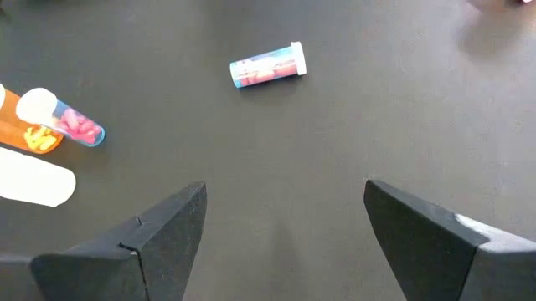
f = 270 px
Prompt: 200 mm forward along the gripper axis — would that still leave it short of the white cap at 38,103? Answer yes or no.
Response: No.

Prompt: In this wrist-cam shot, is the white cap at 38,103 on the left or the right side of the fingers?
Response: Left.

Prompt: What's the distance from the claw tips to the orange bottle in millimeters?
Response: Approx. 260 mm.

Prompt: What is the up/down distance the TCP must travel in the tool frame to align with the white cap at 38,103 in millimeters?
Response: Up 18 mm.

